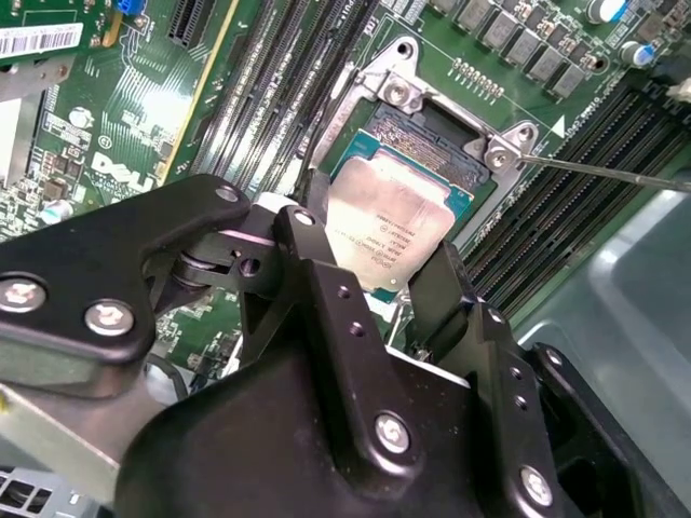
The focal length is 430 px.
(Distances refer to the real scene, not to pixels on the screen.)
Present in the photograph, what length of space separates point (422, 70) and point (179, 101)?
91 millimetres

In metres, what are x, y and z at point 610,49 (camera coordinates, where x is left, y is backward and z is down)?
(-0.093, -0.148, -0.072)

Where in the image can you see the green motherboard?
(150, 108)

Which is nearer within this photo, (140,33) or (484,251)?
(140,33)

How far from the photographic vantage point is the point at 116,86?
157mm

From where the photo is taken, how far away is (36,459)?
0.060m

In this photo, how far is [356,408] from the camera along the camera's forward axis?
6.4 cm

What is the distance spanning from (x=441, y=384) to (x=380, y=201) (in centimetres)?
7.0

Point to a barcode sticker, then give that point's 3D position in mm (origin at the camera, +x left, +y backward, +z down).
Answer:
(38,41), at (78, -107, -54)

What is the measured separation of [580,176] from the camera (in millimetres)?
168

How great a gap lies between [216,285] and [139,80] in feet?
0.319

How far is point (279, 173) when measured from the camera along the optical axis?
0.171 meters

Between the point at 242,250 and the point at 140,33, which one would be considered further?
the point at 140,33

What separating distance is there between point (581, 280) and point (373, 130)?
11.6 centimetres

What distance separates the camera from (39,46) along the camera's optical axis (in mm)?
109

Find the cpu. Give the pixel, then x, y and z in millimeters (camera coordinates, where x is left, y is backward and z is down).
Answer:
[389, 221], at (-16, -148, -12)

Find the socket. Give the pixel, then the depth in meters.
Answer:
(427, 135), 0.161 meters

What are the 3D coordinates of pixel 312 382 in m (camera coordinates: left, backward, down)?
(0.005, -0.073, 0.022)

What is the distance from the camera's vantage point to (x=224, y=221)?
102mm

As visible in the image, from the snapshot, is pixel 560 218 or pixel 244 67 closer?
pixel 244 67

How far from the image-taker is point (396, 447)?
6.2 centimetres
